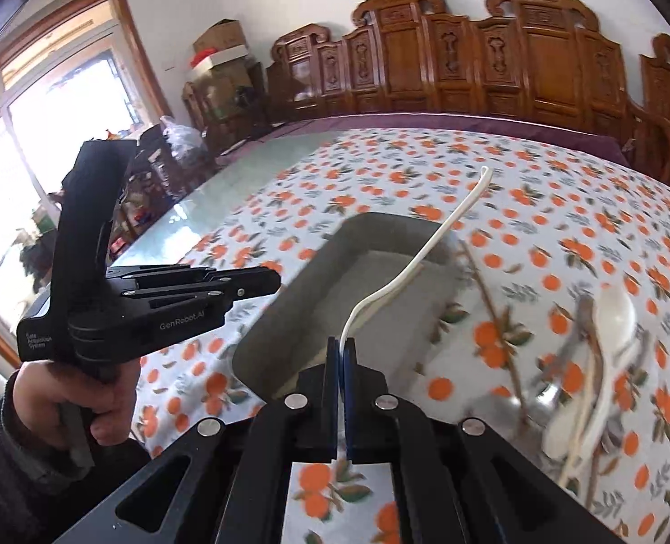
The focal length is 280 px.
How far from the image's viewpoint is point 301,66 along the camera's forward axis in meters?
1.406

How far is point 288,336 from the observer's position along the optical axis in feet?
0.844

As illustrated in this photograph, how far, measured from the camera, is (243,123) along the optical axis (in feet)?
5.326

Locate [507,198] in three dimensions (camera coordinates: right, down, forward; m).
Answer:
(0.244, -0.106, 0.330)

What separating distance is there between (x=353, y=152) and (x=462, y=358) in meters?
0.522

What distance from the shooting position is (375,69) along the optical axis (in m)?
1.150

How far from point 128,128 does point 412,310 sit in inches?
150.93

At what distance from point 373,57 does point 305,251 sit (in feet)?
4.393

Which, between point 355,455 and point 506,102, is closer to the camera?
point 355,455

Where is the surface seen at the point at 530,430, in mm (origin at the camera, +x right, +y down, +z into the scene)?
(143, 115, 140)

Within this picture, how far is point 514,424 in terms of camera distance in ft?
0.489

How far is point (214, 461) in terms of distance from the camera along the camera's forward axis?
0.177 ft

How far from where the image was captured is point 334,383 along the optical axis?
0.294 feet

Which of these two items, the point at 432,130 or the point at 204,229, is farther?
the point at 432,130

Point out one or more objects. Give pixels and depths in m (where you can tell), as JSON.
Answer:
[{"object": "white spoon", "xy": [617, 308]}, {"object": "white plastic fork", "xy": [431, 244]}, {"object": "dark chopstick", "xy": [491, 308], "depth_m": 0.225}]

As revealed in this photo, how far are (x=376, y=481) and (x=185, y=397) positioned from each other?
21.3 cm

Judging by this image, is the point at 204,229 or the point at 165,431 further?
the point at 204,229

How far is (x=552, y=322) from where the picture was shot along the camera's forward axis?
0.191m
